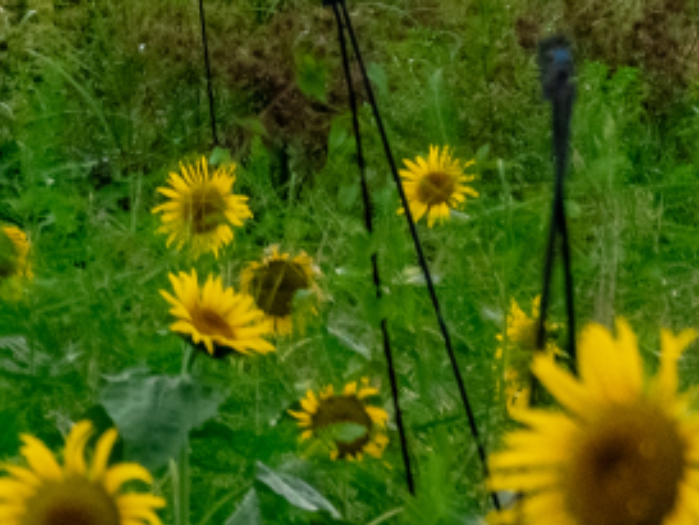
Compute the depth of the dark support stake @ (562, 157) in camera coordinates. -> 5.4 feet.
